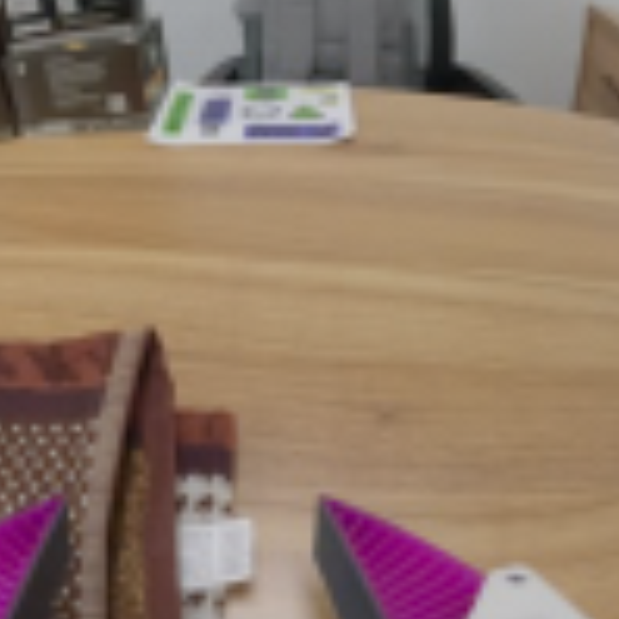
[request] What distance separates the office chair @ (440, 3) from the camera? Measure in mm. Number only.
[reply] 948
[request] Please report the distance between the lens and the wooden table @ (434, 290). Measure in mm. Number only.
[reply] 349
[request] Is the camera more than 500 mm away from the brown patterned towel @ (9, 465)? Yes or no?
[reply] No
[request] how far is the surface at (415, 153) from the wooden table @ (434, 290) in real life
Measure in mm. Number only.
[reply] 175
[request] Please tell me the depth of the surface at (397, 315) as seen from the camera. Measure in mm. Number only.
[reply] 333
